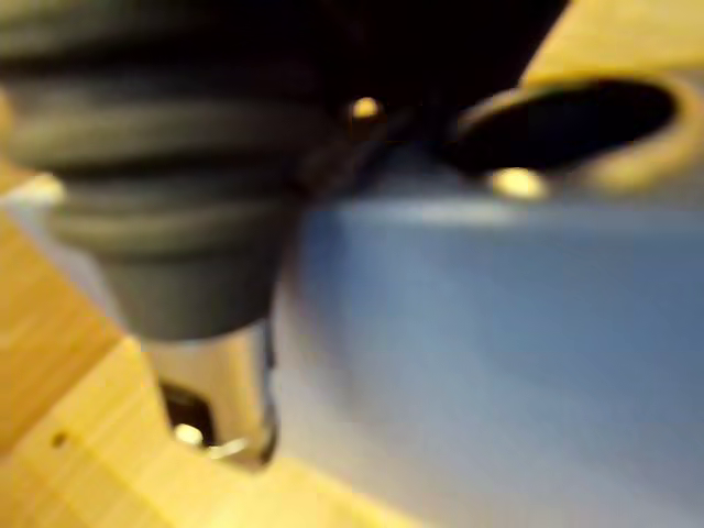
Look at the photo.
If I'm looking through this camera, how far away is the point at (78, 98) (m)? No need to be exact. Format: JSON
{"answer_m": 0.07}
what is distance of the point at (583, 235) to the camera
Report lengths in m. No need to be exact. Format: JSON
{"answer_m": 0.08}
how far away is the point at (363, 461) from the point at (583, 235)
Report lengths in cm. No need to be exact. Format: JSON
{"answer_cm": 19}
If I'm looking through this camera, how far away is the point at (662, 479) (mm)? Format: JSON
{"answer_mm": 115}
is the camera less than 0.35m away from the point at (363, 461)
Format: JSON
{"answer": true}
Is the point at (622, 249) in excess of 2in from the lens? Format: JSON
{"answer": true}
